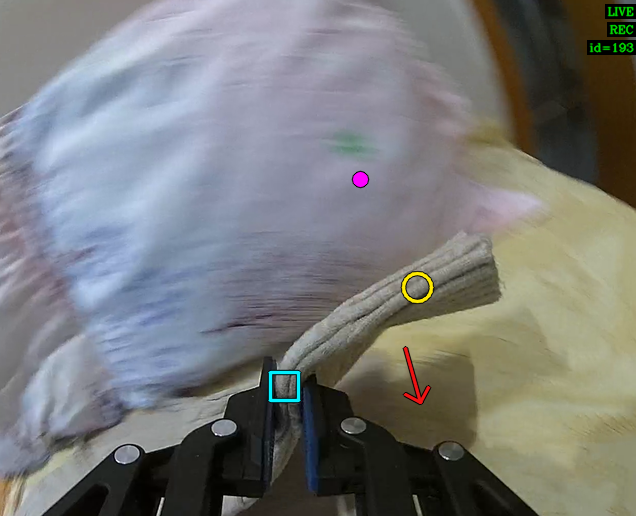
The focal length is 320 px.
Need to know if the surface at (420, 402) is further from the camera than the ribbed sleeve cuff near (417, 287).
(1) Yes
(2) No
(1) Yes
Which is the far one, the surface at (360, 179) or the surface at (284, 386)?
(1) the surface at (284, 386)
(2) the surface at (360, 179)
(2) the surface at (360, 179)
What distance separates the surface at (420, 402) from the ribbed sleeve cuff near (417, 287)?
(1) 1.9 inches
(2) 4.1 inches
(2) 4.1 inches
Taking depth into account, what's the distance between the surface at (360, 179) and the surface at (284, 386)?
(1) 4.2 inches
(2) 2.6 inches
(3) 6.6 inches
(3) 6.6 inches
